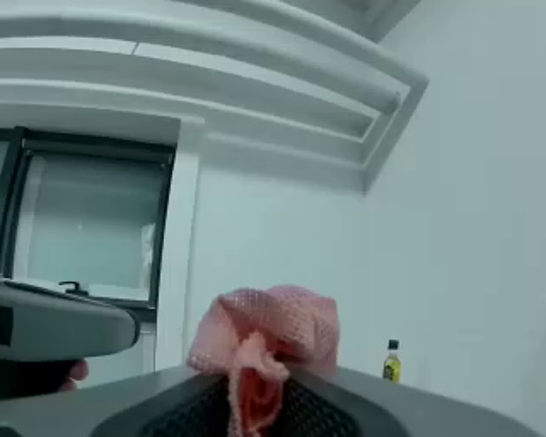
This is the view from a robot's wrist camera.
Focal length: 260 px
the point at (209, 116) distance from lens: 124.1cm
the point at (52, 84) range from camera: 94.1cm
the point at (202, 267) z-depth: 108.3cm
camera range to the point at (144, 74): 110.9cm
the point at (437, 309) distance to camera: 91.9cm
